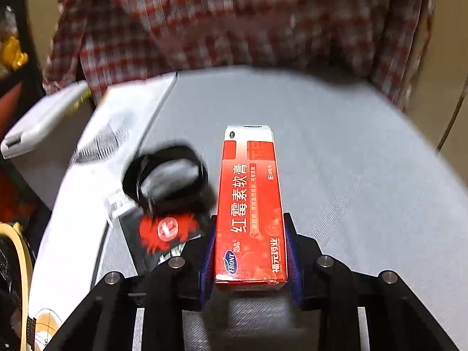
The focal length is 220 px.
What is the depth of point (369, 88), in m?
0.335
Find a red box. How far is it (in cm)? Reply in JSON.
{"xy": [251, 243], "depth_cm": 9.6}
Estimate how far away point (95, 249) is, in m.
0.136
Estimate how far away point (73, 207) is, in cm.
16.6
